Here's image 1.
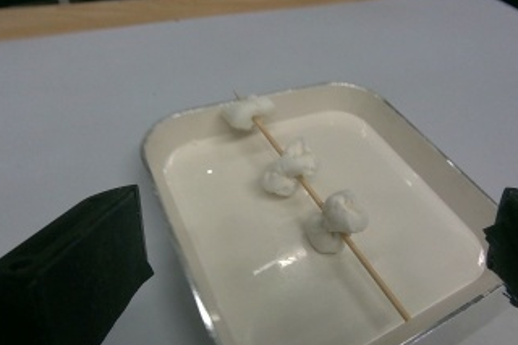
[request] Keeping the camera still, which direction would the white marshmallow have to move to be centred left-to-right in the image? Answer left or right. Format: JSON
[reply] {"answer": "left"}
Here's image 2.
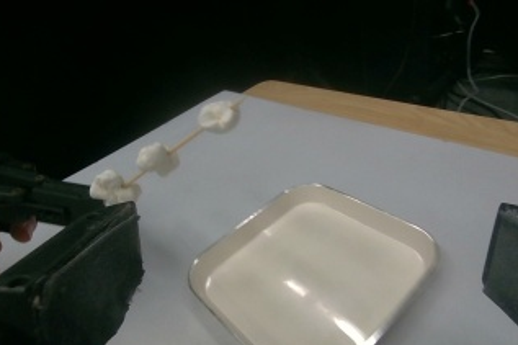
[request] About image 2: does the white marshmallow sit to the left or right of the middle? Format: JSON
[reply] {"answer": "left"}
